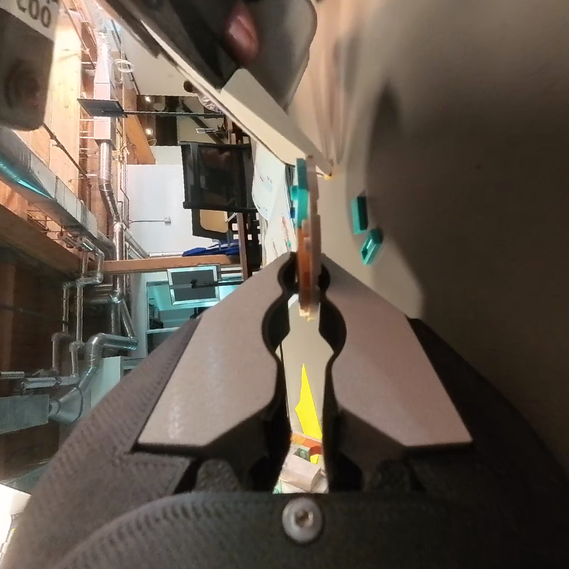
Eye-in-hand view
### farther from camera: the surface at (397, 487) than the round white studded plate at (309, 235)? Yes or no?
No

